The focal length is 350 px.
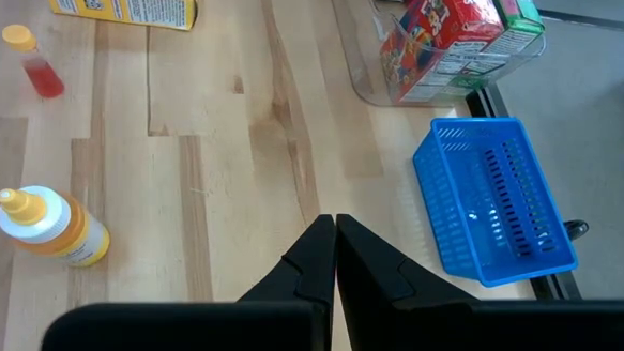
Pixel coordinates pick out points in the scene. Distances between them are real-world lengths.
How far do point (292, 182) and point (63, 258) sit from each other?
18.2 centimetres

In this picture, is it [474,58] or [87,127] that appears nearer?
[87,127]

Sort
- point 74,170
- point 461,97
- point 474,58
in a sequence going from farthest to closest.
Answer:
point 461,97 → point 474,58 → point 74,170

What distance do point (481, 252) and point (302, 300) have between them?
351mm

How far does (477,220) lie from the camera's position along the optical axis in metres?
0.37

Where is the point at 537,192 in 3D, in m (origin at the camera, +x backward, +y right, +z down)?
(-0.340, 0.220, 0.016)

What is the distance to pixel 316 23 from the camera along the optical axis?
1.331ft

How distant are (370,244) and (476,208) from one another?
13.17 inches

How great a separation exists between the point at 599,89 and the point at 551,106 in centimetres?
39.7

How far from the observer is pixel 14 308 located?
0.755 ft

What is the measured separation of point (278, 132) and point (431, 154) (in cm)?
14.9

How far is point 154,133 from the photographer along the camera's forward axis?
30.2 centimetres

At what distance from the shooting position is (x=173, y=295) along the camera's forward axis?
10.28 inches

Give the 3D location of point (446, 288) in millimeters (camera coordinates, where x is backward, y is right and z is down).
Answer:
(-62, 24, 20)

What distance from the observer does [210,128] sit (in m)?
0.32

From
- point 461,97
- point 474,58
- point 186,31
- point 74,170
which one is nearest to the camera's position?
point 74,170

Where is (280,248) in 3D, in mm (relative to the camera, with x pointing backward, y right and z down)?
(-298, -27, 63)

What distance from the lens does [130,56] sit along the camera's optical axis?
12.61 inches

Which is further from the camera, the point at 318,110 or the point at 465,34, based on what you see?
the point at 318,110

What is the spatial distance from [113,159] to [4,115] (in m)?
0.09

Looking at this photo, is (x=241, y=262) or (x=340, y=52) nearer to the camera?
(x=241, y=262)

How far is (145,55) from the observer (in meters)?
0.33

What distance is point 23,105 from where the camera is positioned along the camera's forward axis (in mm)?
277
